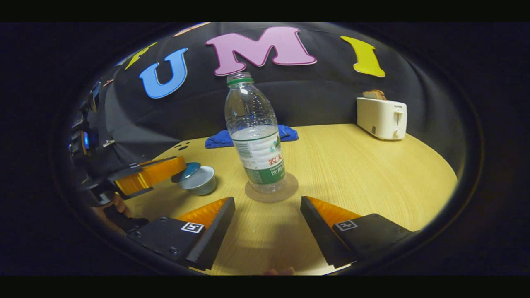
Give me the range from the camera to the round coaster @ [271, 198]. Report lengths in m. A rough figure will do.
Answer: ~0.24 meters.
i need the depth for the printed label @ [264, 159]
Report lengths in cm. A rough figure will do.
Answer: ~19 centimeters.
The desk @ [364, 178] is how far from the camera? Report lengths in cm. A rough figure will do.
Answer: ~22 centimeters.
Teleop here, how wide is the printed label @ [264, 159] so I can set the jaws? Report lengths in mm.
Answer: ~61 millimeters.
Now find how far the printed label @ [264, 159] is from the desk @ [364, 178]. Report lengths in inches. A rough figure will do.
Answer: ~9 inches.
